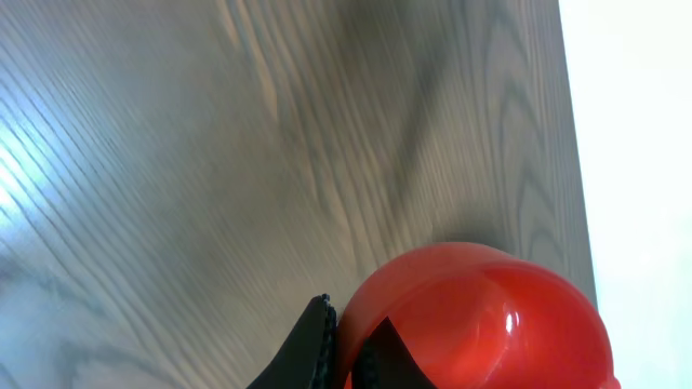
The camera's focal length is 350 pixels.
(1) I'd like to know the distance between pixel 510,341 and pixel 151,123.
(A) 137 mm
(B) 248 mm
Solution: B
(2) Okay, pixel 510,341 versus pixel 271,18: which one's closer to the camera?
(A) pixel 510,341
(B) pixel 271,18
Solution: A
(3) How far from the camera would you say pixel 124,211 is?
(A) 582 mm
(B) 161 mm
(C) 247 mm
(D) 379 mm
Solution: C
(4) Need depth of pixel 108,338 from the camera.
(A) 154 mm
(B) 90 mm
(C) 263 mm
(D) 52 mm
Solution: C
